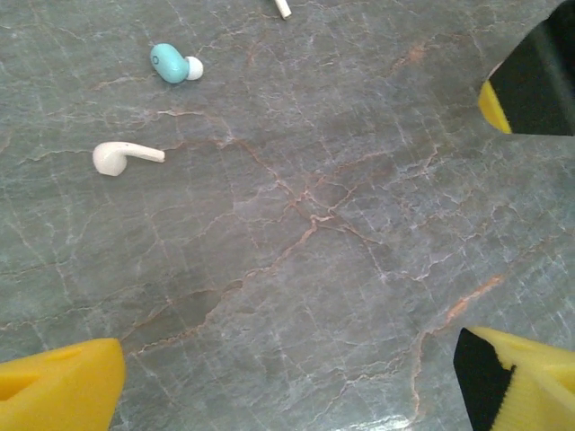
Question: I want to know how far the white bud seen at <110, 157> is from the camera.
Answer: 17.0cm

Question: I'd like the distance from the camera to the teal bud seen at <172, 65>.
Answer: 18.6cm

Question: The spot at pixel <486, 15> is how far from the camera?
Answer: 28.6cm

